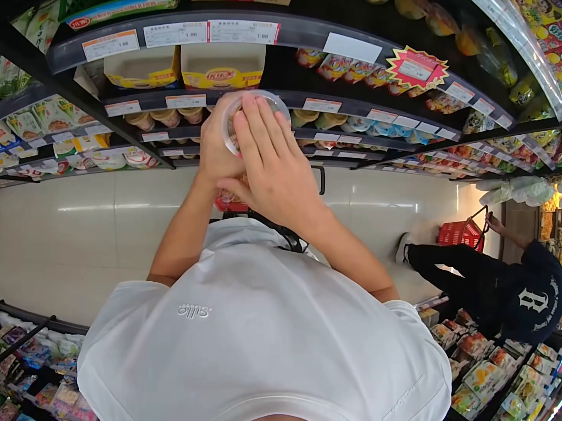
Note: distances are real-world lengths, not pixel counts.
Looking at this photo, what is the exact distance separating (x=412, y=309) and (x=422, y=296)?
5.582 feet

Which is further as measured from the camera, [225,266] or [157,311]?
[225,266]

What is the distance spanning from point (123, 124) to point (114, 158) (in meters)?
0.50

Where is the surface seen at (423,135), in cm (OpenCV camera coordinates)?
(57.6, -30.1, 79.2)

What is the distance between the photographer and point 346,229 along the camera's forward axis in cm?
34.2

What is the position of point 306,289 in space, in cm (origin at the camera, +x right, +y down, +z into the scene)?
(3.4, 10.2, 29.5)

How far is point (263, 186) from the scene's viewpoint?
0.920ft

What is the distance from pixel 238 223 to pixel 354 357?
0.43 m

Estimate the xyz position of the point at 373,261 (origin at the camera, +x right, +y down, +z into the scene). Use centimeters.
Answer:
(15.7, 8.5, 37.5)

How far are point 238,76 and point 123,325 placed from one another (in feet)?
1.50

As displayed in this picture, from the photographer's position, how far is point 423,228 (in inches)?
64.50

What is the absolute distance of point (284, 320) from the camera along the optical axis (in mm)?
223

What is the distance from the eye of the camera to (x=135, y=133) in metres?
0.64

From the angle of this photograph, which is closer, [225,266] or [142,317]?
[142,317]

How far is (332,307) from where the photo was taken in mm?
256

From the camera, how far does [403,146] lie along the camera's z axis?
3.081ft

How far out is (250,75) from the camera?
42.3cm

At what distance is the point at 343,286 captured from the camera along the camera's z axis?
0.32 m

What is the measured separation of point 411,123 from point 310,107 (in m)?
0.34

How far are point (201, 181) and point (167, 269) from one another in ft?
0.54
